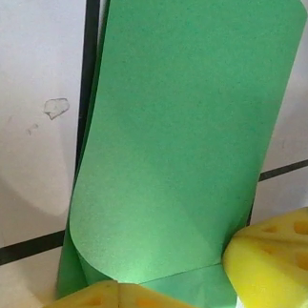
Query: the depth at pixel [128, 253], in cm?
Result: 10.6 cm
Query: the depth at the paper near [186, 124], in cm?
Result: 11.4 cm
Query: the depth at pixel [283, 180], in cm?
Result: 19.5 cm
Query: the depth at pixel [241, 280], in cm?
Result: 14.8 cm
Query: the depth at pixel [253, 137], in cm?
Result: 15.1 cm
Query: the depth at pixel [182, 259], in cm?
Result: 13.0 cm
